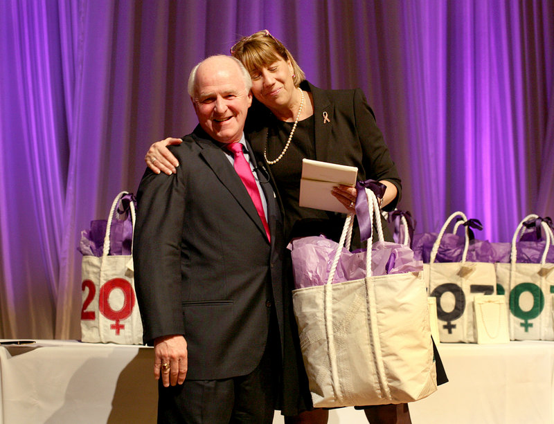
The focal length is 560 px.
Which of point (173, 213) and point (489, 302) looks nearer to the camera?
point (173, 213)

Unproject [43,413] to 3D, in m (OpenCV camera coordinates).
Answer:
(-0.97, 0.84, 2.33)

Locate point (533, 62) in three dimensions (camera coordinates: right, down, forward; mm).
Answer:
(1751, -1021, 3818)

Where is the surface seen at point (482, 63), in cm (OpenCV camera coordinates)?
(139, -100, 378)

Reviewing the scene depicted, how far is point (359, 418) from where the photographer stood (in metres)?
2.34

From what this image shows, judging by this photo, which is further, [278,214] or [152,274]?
[278,214]

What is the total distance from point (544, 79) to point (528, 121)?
0.31m

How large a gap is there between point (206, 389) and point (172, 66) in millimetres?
2704

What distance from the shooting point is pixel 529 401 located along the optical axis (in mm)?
2395

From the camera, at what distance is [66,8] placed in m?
3.69

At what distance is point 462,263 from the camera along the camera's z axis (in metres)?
2.71

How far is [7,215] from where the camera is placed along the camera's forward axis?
3.58 m

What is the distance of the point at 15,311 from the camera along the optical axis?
3.54 m

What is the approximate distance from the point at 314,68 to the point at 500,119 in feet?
4.27

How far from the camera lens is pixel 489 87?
149 inches

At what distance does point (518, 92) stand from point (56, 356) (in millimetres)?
3259

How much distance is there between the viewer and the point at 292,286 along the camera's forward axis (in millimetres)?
1676

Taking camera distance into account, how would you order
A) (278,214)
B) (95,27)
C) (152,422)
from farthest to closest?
(95,27) > (152,422) > (278,214)

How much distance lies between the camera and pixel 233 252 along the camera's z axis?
4.98 feet

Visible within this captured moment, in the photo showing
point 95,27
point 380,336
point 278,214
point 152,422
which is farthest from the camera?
point 95,27

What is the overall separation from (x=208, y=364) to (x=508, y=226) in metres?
2.86

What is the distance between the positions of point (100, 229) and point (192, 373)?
1319 millimetres

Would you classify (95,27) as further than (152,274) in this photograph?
Yes
